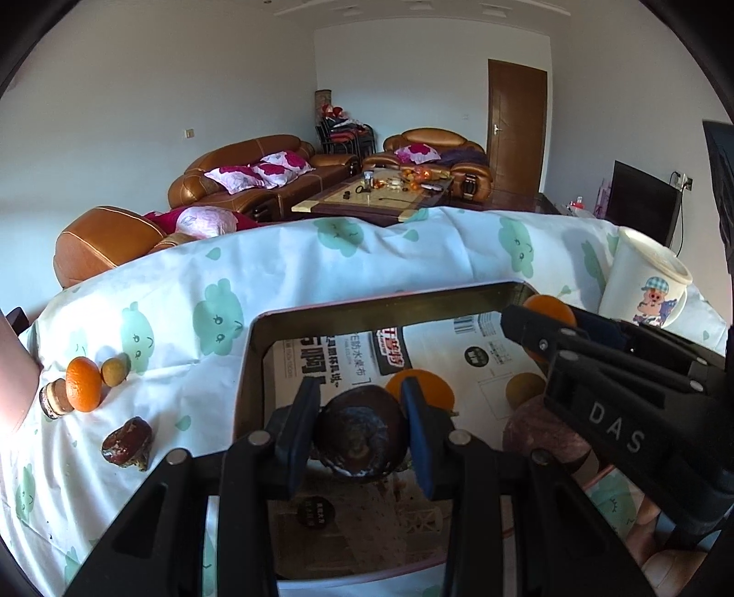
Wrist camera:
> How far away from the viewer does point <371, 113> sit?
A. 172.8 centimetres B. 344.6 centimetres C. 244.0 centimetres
B.
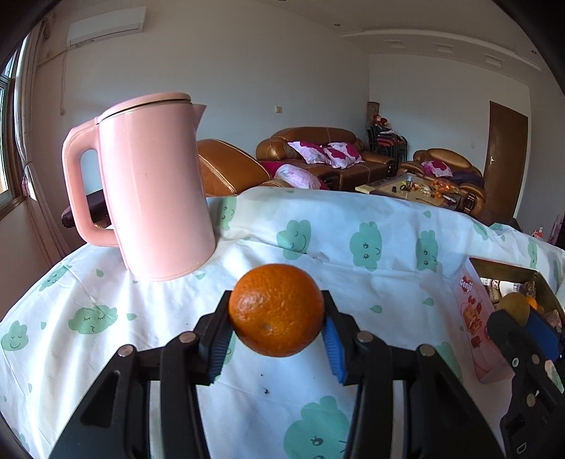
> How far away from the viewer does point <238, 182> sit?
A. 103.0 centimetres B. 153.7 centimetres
A.
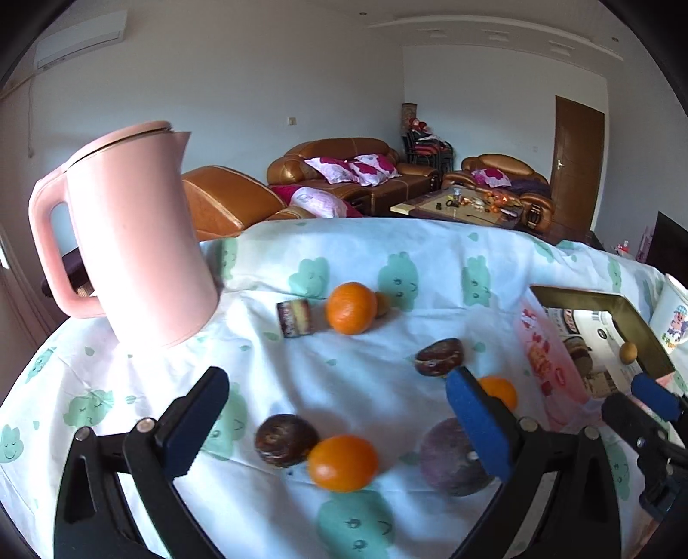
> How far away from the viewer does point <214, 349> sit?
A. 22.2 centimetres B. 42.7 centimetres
A.
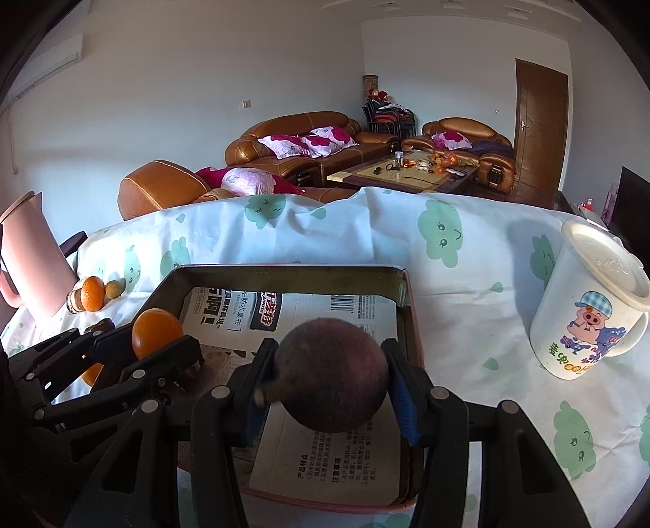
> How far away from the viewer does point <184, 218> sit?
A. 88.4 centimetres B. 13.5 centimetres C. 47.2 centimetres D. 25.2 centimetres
D.
